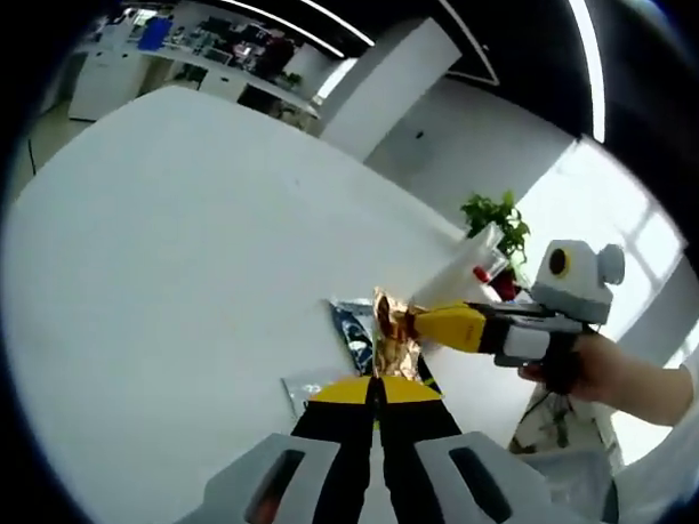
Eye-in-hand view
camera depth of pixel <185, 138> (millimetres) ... 336
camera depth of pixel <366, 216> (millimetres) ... 575
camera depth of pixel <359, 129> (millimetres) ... 2518
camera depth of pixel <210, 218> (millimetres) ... 251
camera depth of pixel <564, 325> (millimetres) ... 119
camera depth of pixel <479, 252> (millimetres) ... 263
